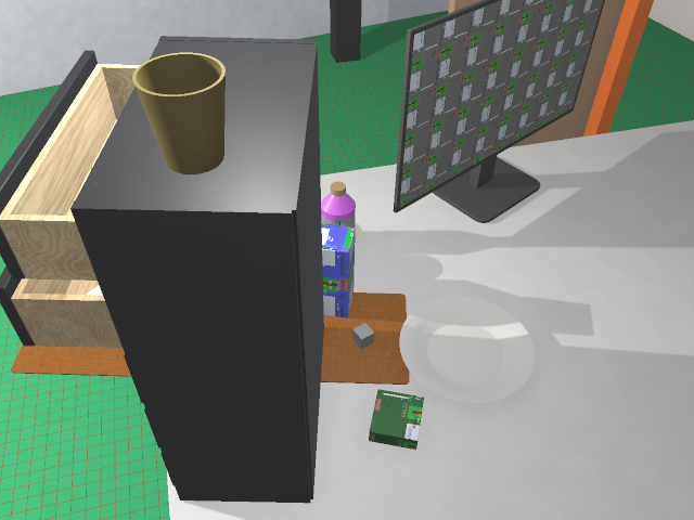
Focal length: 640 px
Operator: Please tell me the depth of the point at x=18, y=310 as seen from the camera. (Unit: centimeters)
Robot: 67.7 cm
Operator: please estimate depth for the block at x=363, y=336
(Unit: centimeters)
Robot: 112.4 cm
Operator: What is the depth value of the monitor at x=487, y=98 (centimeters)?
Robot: 126.8 cm
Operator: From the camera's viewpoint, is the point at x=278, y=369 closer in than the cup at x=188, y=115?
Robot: no
